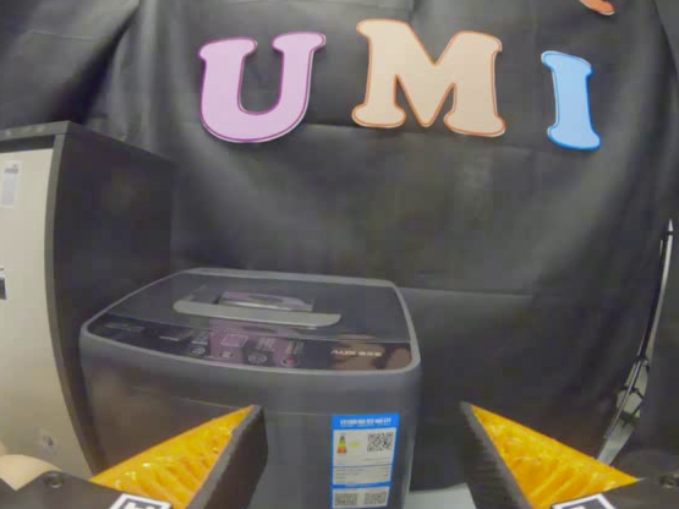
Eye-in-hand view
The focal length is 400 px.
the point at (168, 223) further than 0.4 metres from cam yes
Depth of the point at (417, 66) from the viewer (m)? 0.748 metres
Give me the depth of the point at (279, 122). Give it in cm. 80.5 centimetres
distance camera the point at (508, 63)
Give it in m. 0.755 metres
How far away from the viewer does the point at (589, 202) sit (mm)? 786 millimetres
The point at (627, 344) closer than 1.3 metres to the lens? yes
